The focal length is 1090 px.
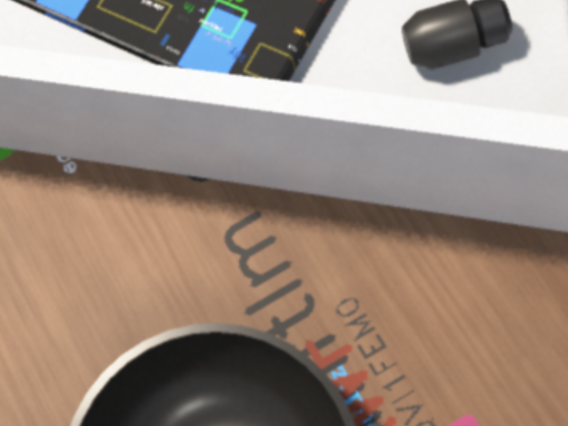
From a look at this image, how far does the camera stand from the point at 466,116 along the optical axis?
339 mm

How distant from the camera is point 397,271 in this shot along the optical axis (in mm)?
403

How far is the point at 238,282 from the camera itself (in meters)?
0.409

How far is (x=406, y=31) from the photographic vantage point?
0.410 metres

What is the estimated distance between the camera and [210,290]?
1.345 ft
